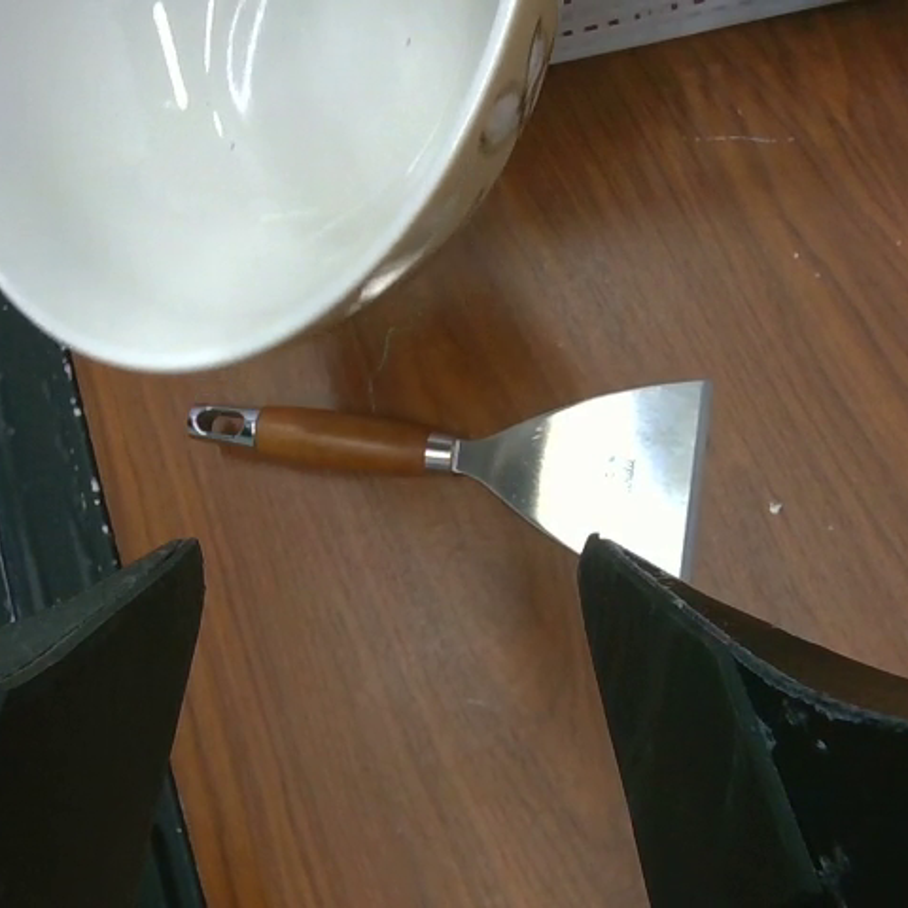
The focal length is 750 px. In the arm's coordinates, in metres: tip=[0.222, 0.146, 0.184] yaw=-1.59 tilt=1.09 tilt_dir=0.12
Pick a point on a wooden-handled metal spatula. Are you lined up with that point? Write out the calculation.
Wooden-handled metal spatula: pixel (610, 464)
Where the gripper would land if lowered vertically: (499, 585)
Offset right in the image ≈ 0.047 m
Offset up in the image ≈ 0.049 m
Image right, in the arm's axes = (cos(yaw), sin(yaw)) = (cos(-1.59), sin(-1.59)) = (-0.019, -1.000)
Image up, in the arm's axes = (-sin(yaw), cos(yaw)) = (1.000, -0.019)
Move = offset right · image right + offset up · image up = 0.047 · (-0.019, -1.000) + 0.049 · (1.000, -0.019) = (0.048, -0.048) m
Target = tip + move = (0.222, 0.146) + (0.048, -0.048) = (0.270, 0.098) m
Length of the move = √(0.048² + (-0.048)²) = 0.068 m
Lined up (within 0.02 m)? 0.068 ≥ 0.02, so no
